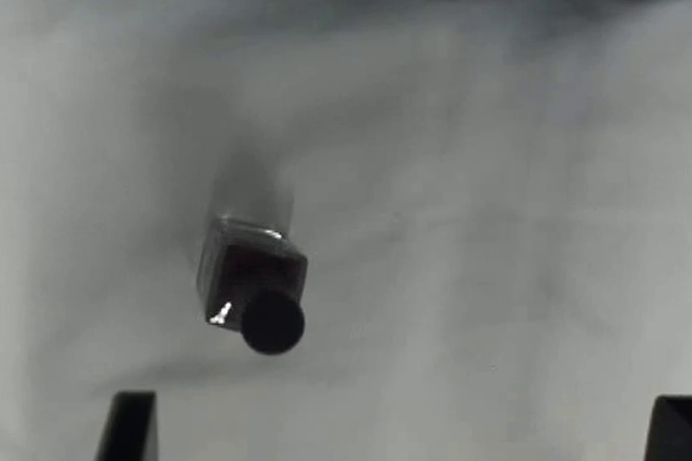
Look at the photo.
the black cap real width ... 1.7cm
